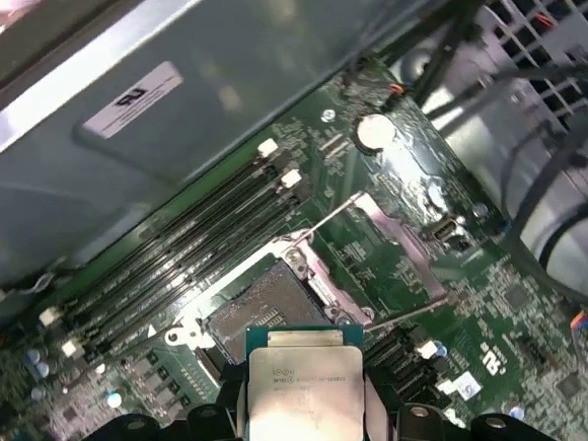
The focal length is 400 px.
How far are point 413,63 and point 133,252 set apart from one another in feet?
0.67

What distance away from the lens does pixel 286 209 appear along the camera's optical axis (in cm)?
22.7

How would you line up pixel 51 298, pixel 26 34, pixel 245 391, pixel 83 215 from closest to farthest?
pixel 26 34 < pixel 245 391 < pixel 83 215 < pixel 51 298

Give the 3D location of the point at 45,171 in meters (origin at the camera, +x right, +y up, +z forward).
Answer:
(-0.076, 0.015, 0.120)

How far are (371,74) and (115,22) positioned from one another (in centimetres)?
17.9

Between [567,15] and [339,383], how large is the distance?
200 mm

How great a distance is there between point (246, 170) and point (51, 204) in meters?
0.11

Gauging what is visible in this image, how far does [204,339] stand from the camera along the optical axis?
0.23 m

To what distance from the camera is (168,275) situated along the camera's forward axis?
22.7 cm

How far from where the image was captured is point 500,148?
0.25 meters

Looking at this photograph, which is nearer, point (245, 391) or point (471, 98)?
point (245, 391)

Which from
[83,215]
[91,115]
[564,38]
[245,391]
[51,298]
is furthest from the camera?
[51,298]

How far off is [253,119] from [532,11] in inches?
6.03

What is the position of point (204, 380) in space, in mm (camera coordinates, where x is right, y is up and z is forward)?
(-52, -92, 227)

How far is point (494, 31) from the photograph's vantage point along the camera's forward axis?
0.24m

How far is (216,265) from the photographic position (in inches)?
8.93

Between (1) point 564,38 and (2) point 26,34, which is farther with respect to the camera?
(1) point 564,38

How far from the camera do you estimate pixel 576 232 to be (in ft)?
0.81

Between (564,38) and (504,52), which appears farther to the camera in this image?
(504,52)

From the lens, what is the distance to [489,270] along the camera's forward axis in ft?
0.76

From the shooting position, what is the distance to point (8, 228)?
0.452 feet

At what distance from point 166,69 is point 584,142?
0.16 m

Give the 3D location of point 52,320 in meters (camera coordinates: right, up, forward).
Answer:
(-0.130, -0.054, 0.209)
